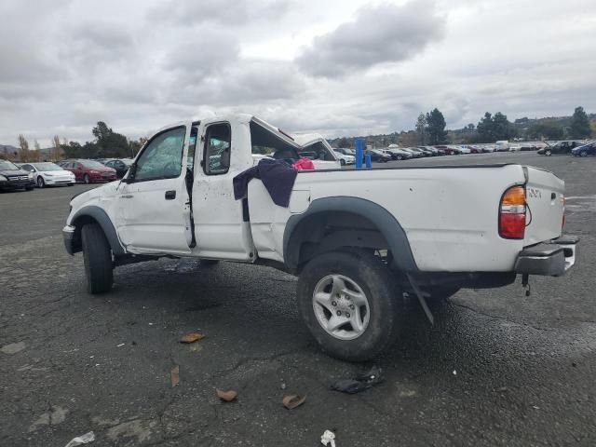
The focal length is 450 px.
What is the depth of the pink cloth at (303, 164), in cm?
458.2
